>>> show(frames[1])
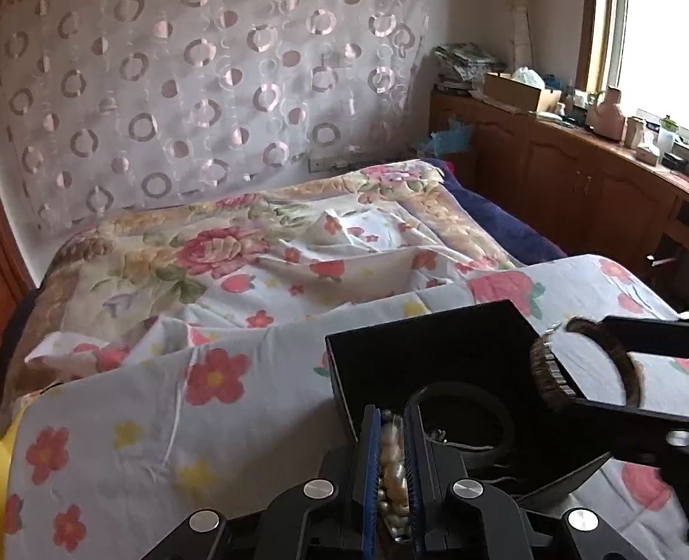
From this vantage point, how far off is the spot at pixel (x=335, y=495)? About 72 millimetres
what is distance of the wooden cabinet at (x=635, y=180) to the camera About 988 millimetres
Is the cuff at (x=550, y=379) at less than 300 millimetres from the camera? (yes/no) Yes
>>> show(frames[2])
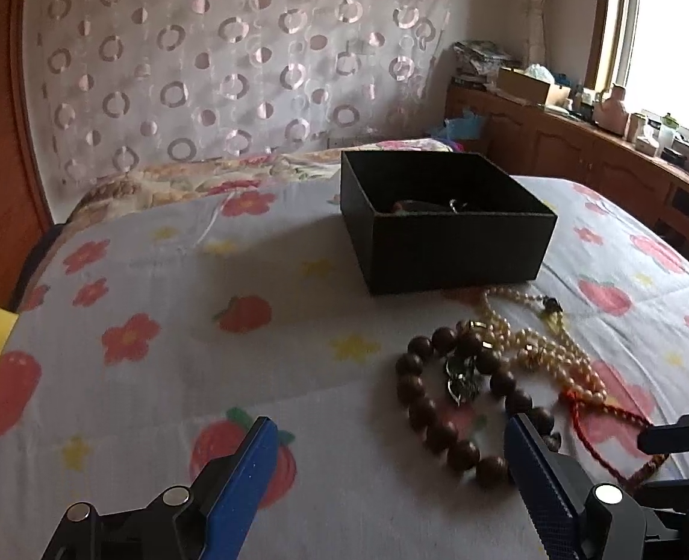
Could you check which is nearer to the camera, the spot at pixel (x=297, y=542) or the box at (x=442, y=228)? The spot at pixel (x=297, y=542)
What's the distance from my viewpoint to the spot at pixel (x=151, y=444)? About 147 millimetres
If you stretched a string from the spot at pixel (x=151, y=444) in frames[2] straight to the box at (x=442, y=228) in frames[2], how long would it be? About 194 millimetres
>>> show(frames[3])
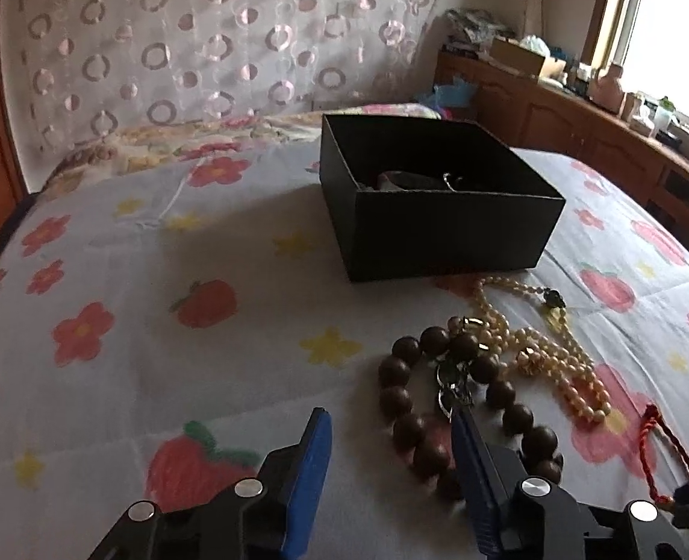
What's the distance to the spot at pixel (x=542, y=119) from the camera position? About 1378 millimetres
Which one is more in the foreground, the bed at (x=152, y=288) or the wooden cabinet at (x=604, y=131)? The bed
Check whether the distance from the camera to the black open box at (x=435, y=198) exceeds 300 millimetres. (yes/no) No
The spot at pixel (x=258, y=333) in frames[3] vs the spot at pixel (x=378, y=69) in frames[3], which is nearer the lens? The spot at pixel (x=258, y=333) in frames[3]
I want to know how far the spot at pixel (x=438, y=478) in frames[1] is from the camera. About 77 millimetres
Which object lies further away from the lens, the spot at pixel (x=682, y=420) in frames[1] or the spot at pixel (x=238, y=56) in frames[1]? The spot at pixel (x=238, y=56) in frames[1]
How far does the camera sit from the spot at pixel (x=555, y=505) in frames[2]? About 63 millimetres
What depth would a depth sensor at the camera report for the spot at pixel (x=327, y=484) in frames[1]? About 76 millimetres
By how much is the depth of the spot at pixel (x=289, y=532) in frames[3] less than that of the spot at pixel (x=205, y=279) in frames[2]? 187 millimetres
